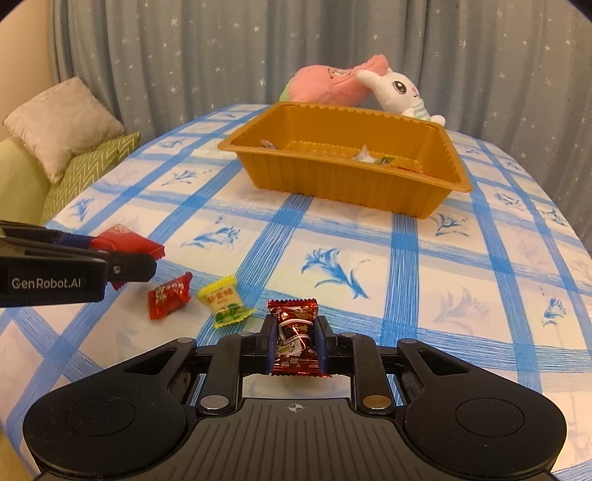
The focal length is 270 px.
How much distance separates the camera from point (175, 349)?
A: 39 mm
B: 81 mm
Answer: B
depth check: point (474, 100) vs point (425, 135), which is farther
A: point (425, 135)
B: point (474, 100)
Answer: B
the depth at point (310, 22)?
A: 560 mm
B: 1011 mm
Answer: A
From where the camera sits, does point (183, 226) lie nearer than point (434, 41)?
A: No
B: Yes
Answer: B
